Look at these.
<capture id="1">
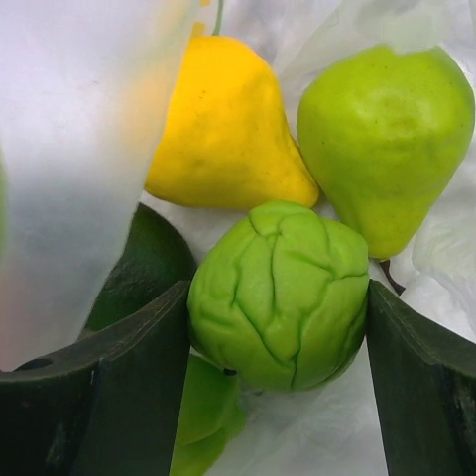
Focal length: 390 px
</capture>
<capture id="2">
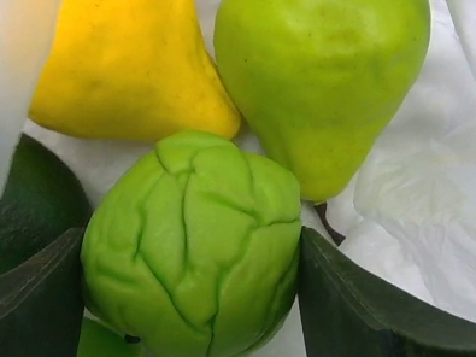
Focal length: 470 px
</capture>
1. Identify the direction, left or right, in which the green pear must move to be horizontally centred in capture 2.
left
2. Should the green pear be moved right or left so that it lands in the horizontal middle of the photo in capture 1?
left
